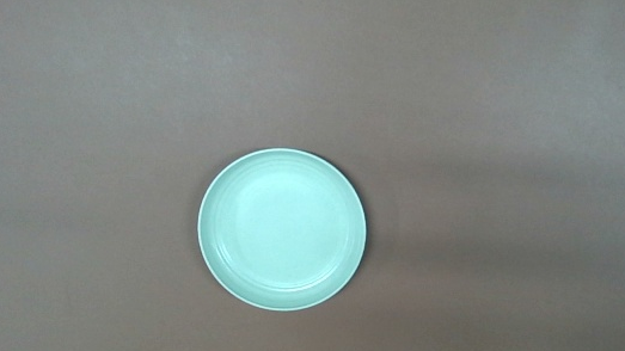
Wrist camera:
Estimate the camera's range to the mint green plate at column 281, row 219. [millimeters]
About 567 millimeters.
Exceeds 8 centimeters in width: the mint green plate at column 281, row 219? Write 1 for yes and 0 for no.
1
